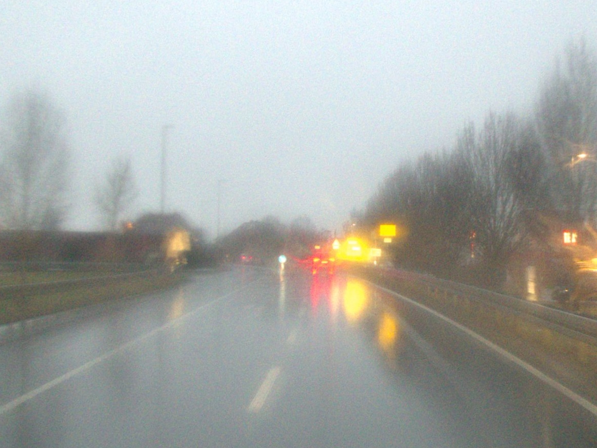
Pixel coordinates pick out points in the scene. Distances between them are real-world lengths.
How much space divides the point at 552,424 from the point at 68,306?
17.7 metres

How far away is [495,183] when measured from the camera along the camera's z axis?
31.9 m

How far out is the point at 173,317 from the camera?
71495 mm

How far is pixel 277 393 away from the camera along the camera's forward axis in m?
9.15

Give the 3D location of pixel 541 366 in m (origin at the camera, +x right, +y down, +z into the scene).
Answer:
(3.27, 1.83, 10.88)

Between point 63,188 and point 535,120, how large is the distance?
724 inches

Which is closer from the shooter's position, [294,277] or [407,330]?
[407,330]

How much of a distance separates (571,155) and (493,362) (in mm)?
9556

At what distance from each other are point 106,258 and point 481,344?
56.5 m

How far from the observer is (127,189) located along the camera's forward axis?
46.6 metres

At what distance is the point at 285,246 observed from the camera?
229 ft

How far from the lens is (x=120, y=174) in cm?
4663

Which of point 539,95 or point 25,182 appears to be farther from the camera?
point 25,182

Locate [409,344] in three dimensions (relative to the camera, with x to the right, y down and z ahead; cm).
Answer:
(648, 669, 4779)

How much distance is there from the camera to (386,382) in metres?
47.6

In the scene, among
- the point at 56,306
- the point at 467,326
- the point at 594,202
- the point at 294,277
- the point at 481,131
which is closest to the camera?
the point at 467,326

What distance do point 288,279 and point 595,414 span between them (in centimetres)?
6159

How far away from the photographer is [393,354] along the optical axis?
4786cm

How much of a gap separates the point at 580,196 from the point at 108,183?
30.4 metres

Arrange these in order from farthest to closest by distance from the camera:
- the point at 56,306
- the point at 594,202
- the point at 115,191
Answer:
1. the point at 115,191
2. the point at 56,306
3. the point at 594,202

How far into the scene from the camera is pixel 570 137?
836 inches

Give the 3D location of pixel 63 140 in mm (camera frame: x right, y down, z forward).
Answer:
(-8874, -3012, 31877)

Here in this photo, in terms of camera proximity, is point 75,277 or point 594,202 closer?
point 594,202
